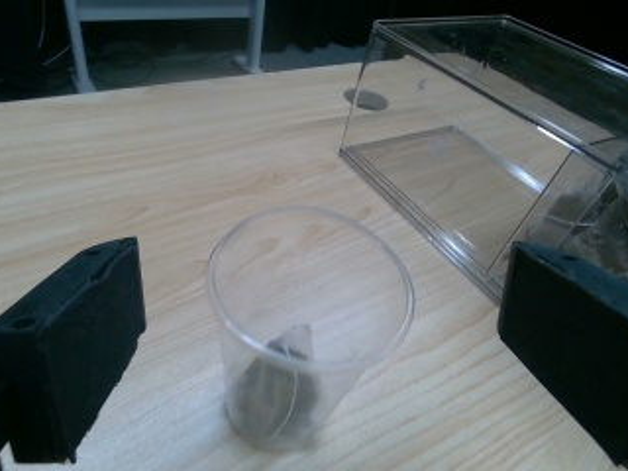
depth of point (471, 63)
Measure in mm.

About 394 millimetres

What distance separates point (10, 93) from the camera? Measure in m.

About 1.485 metres

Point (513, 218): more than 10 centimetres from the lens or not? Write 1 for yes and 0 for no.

1

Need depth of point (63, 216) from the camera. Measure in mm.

About 263 millimetres

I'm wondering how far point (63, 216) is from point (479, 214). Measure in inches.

About 10.5 inches

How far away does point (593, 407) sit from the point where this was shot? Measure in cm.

About 7.4 centimetres

